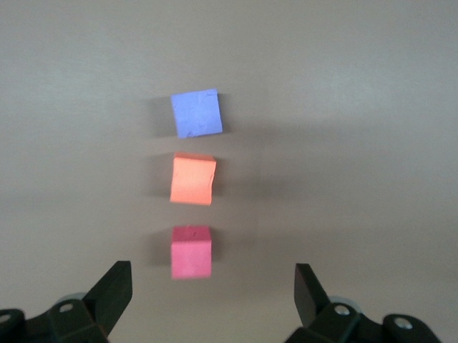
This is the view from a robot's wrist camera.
Work out how far left or right the pinkish-red block at (191,241) is from the claw.
A) right by 5.1 centimeters
B) left by 5.1 centimeters
B) left by 5.1 centimeters
How far left/right, up/down and in/out from the fingertips is the orange block at (193,168)?
A) right by 4.4 centimeters, then up by 5.1 centimeters, then forward by 23.9 centimeters
B) left by 4.4 centimeters, then down by 5.1 centimeters, then forward by 23.9 centimeters
C) right by 4.4 centimeters, then down by 5.1 centimeters, then forward by 23.9 centimeters
D) left by 4.4 centimeters, then up by 5.1 centimeters, then forward by 23.9 centimeters
D) left by 4.4 centimeters, then up by 5.1 centimeters, then forward by 23.9 centimeters
if the hand moves 40 centimeters straight ahead, does it still fall short of the pinkish-red block at (191,241)
A) Yes
B) No
B) No
